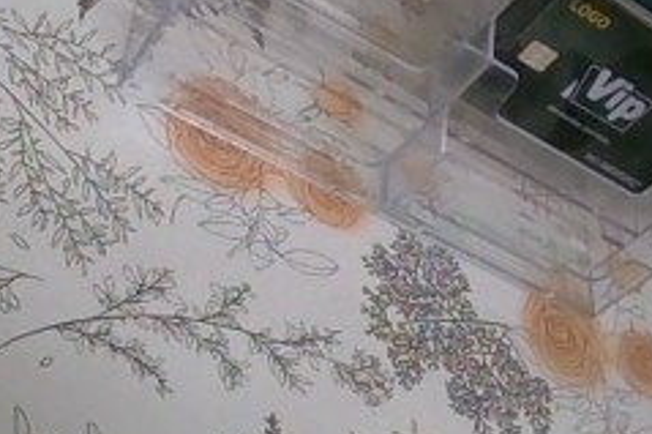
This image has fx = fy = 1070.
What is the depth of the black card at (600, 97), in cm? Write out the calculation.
True size ≈ 5.0 cm
Opposite edges: (564, 152), (650, 25)
Size in the image = √((650 − 564)² + (152 − 25)²) = 153 px
Depth = focal length × true size ÷ size in the image = 1070 × 5.0 ÷ 153 = 35.0 cm
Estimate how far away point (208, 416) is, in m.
0.289
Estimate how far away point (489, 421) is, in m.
0.344
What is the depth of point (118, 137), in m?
0.311
